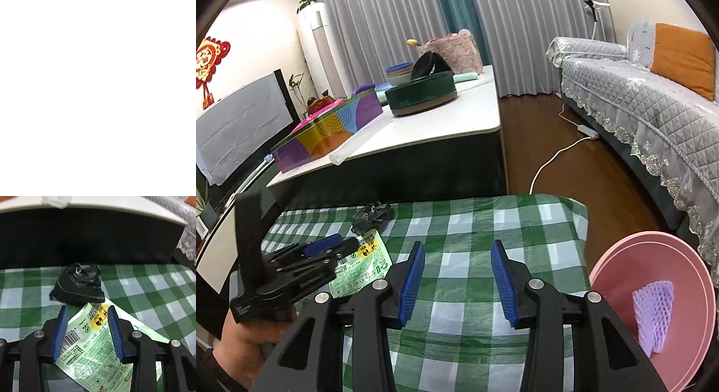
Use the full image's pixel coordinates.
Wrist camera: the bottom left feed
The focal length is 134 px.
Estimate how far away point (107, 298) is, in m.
0.167
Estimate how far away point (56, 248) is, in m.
0.177
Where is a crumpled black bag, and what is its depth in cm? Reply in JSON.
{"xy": [79, 284], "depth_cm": 16.4}
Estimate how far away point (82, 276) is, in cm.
17.3
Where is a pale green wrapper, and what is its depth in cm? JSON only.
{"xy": [95, 348], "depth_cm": 12.2}
